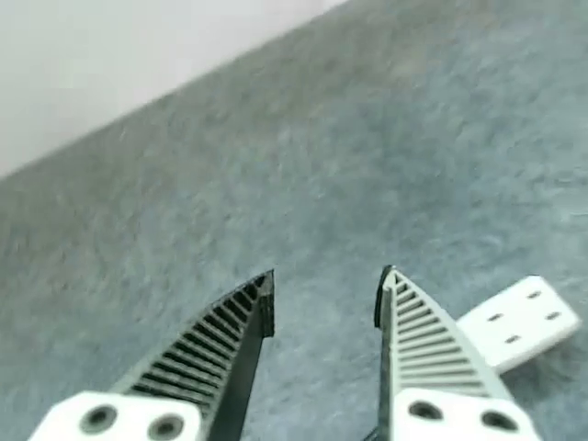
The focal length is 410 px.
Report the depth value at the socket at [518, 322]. That's 19.3 cm.
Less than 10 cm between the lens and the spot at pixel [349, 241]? No.
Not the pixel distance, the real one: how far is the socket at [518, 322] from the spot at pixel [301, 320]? It comes to 11.3 cm.
